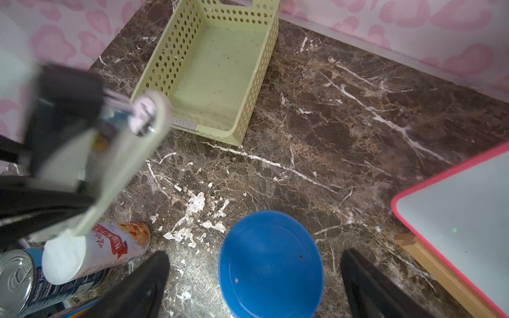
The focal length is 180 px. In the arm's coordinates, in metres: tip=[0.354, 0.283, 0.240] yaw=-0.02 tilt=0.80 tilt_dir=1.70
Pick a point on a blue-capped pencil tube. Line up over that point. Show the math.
Blue-capped pencil tube: at (271, 264)
Spot straight below the gripper: (258, 254)
Gap right in the image ~ 0.008 m
Gap up in the image ~ -0.006 m
Image right, in the arm's axes = (cos(yaw), sin(yaw)) = (cos(-0.02), sin(-0.02)) = (1.000, -0.020)
Image up, in the arm's axes = (-sin(yaw), cos(yaw)) = (0.020, 1.000)
Move = gap right * image right + gap up * image up = 0.008 * (1.000, -0.020) + (-0.006) * (0.020, 1.000) = (0.008, -0.006) m
Target = tip + move = (0.354, 0.283) + (0.008, -0.006) = (0.362, 0.277) m
Length of the move = sqrt(0.008**2 + (-0.006)**2) = 0.010 m
Lined up to begin with (within 0.02 m)? 0.010 < 0.02, so yes
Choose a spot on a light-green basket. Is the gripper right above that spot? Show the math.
Light-green basket: at (220, 77)
Spot straight below the gripper: (258, 254)
Gap right in the image ~ -0.108 m
Gap up in the image ~ 0.314 m
Image right, in the arm's axes = (cos(yaw), sin(yaw)) = (cos(-0.02), sin(-0.02)) = (1.000, -0.020)
Image up, in the arm's axes = (-sin(yaw), cos(yaw)) = (0.020, 1.000)
Move = gap right * image right + gap up * image up = -0.108 * (1.000, -0.020) + 0.314 * (0.020, 1.000) = (-0.102, 0.316) m
Target = tip + move = (0.354, 0.283) + (-0.102, 0.316) = (0.252, 0.599) m
Length of the move = sqrt((-0.102)**2 + 0.316**2) = 0.332 m
Lined up (within 0.02 m)? 0.332 >= 0.02, so no
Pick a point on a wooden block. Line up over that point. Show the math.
Wooden block: at (430, 264)
Spot straight below the gripper: (258, 254)
Gap right in the image ~ 0.195 m
Gap up in the image ~ -0.025 m
Image right, in the arm's axes = (cos(yaw), sin(yaw)) = (cos(-0.02), sin(-0.02)) = (1.000, -0.020)
Image up, in the arm's axes = (-sin(yaw), cos(yaw)) = (0.020, 1.000)
Move = gap right * image right + gap up * image up = 0.195 * (1.000, -0.020) + (-0.025) * (0.020, 1.000) = (0.195, -0.029) m
Target = tip + move = (0.354, 0.283) + (0.195, -0.029) = (0.549, 0.254) m
Length of the move = sqrt(0.195**2 + (-0.029)**2) = 0.197 m
Lined up to begin with (within 0.02 m)? 0.197 >= 0.02, so no
